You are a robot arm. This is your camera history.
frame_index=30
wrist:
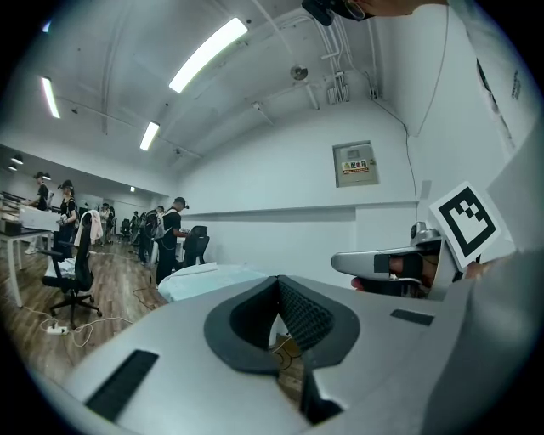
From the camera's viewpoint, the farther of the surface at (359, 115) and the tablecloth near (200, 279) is the surface at (359, 115).
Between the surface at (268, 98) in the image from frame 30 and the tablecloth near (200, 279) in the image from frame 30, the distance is 2.37 meters.
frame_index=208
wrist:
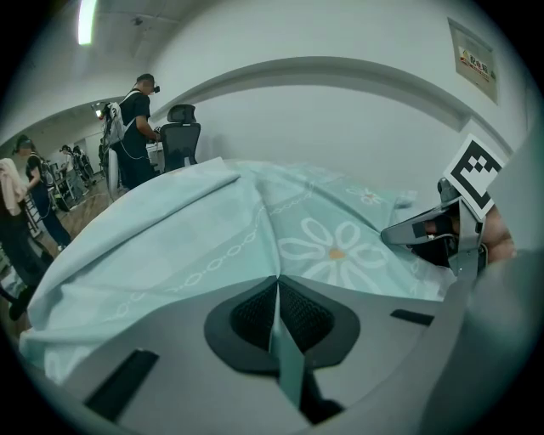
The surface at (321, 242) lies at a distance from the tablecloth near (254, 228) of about 0.09 meters.
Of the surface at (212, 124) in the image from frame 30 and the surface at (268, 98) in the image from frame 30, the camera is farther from the surface at (212, 124) in the image from frame 30.
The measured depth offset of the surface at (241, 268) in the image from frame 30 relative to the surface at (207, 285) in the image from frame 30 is 0.51 meters.
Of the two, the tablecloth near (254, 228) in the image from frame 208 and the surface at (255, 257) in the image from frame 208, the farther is the tablecloth near (254, 228) in the image from frame 208.
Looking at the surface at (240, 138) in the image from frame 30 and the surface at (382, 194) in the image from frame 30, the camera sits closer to the surface at (382, 194) in the image from frame 30.
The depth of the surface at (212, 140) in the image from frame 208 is 1.40 meters.
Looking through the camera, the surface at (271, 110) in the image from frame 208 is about 0.94 meters away.
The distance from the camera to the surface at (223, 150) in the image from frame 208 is 1.39 meters.
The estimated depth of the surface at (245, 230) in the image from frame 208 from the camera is 0.16 meters.
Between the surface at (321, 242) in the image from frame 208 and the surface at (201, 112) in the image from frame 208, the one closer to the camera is the surface at (321, 242) in the image from frame 208.
